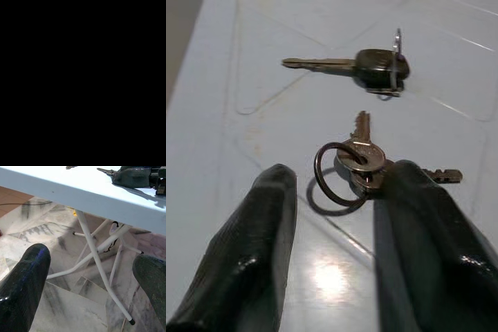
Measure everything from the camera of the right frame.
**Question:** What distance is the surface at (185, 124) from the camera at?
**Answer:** About 12.4 centimeters

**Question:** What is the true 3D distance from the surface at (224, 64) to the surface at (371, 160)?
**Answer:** About 10.2 centimeters

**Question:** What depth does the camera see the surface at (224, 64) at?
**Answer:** About 15.7 centimeters

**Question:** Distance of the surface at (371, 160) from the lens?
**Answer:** About 12.4 centimeters

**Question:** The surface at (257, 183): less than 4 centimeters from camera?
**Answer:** Nope

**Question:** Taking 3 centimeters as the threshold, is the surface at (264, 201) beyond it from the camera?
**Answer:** Yep

